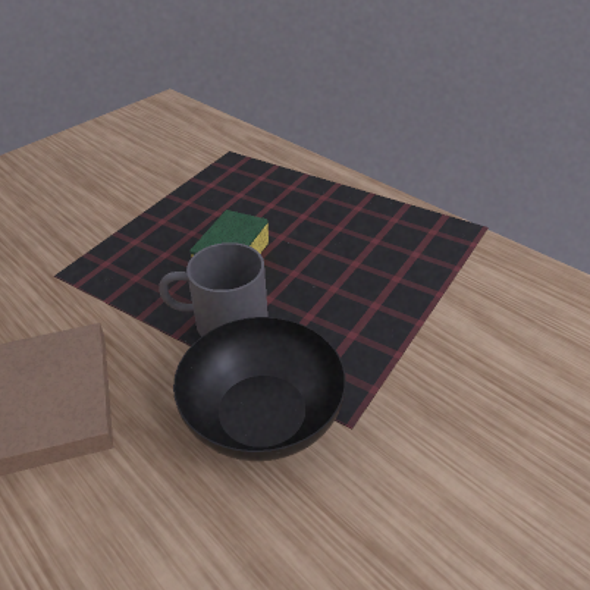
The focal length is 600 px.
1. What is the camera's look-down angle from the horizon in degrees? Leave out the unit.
42
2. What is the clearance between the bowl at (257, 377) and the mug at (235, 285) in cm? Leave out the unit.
1.2
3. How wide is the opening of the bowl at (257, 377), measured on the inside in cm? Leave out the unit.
15.8
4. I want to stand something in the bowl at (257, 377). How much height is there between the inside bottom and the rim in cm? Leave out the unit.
4.9
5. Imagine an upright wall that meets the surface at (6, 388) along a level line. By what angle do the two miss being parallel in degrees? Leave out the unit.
90
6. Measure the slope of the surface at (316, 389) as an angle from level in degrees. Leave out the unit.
37
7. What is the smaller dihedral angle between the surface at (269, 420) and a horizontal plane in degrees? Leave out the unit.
0
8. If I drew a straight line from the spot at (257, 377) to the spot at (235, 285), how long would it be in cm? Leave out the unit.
13.1
